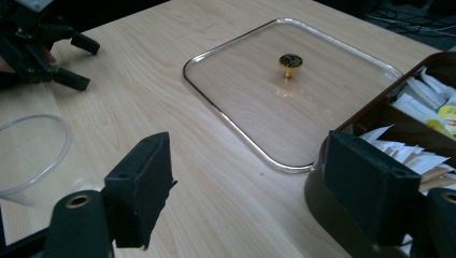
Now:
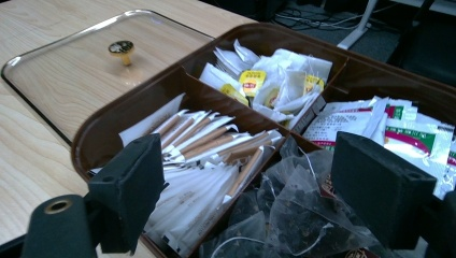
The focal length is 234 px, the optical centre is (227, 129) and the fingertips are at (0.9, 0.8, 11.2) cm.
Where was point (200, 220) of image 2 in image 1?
out of view
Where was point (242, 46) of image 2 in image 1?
[429, 75]
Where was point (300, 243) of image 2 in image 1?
out of view
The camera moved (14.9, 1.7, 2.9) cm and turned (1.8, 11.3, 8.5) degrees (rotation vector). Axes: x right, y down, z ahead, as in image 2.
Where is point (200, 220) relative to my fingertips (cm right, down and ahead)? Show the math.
In image 1: out of view, so can't triangulate
Depth ≈ 14.3 cm
Right of the camera = (x - centre x) × depth / focal length = (200 - 227) × 14.3 / 234 = -1.7 cm
Down from the camera = (y - centre y) × depth / focal length = (220 - 129) × 14.3 / 234 = 5.6 cm
Offset = (right, down, depth) - fingertips = (-1.7, 5.6, 14.3) - (0.9, 0.8, 11.2) = (-2.6, 4.8, 3.1) cm
If I closed now, would that point be between the fingertips? no
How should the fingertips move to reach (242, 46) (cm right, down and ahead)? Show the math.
In image 1: (429, 75)
Lens distortion: small
With the camera's turn undone = (429, 75) rotated by (-1.8, -11.3, -8.5) degrees = (351, 67)
Shift in x = 351 - 242 = 109 px
Pixels from centre = 351 - 227 = 124 px
Depth = (focal length × move right - pixels from centre × move ahead) / shift = (234 × 14.9 - 124 × 2.9) / 109 = (3486.6 - 359.6) / 109 = 3127 / 109 = 28.7 cm
Right of the camera = (x - centre x) × depth / focal length = (242 - 227) × 28.7 / 234 = 1.8 cm
Down from the camera = (y - centre y) × depth / focal length = (46 - 129) × 28.7 / 234 = -10.2 cm
Offset = (right, down, depth) - fingertips = (1.8, -10.2, 28.7) - (0.9, 0.8, 11.2) = (0.9, -11.0, 17.5) cm
If I closed now, would that point be between the fingertips? no
